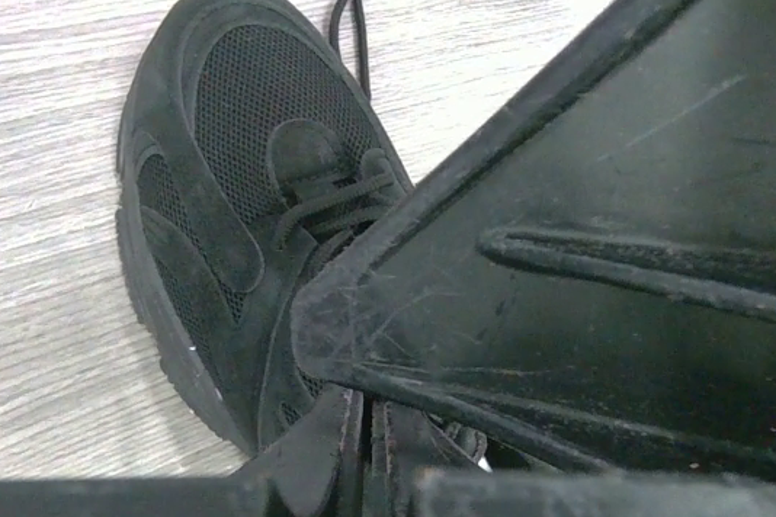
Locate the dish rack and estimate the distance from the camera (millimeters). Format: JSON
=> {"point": null, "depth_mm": null}
